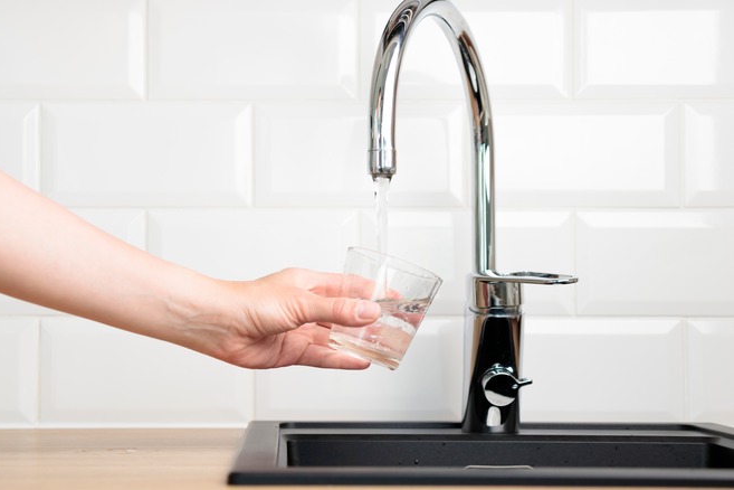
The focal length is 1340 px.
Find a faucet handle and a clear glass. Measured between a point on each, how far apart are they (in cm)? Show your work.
Faucet handle: at (525, 278), depth: about 115.2 cm
Clear glass: at (393, 301), depth: about 105.0 cm
Offset in the image plane: about 12.1 cm
Depth offset = 115.2 - 105.0 = 10.2 cm
Straight-line distance = sqrt(offset in the image plane^2 + depth offset^2) = sqrt(12.1^2 + 10.2^2) = 15.8 cm
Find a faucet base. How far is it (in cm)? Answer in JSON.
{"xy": [493, 375], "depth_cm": 117.3}
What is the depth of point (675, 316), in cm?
127.9
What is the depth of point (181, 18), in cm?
128.7
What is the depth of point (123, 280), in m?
1.01
